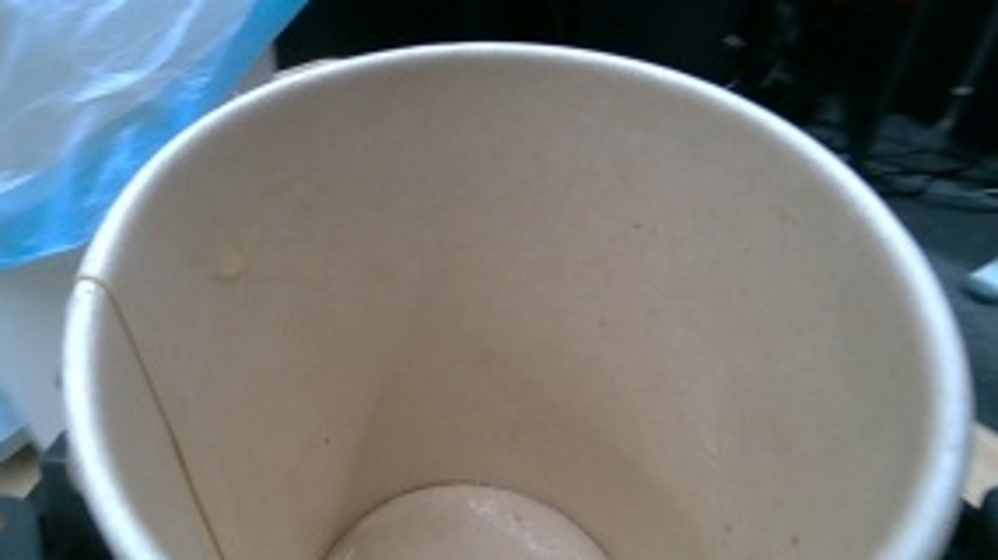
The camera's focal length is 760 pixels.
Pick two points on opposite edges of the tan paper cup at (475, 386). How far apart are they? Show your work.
Physical size ≈ 7.8 cm
Edges: (68, 386), (964, 386)
Apparent size = 964 - 68 = 896 px
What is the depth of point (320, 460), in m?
0.14
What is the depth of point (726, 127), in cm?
8.9
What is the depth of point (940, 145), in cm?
186.5
